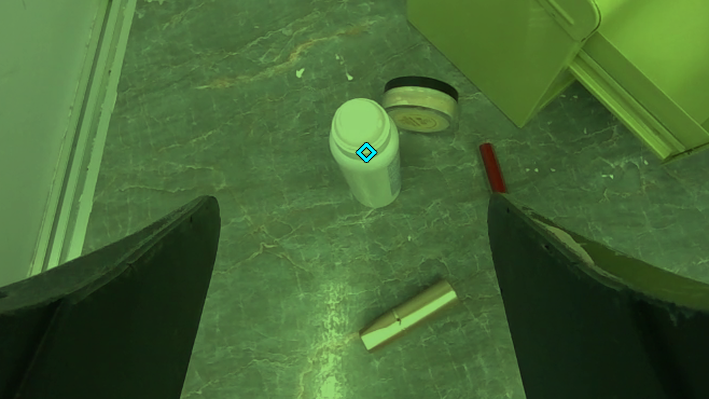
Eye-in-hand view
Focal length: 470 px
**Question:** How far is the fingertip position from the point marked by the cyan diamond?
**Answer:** Around 4.7 inches.

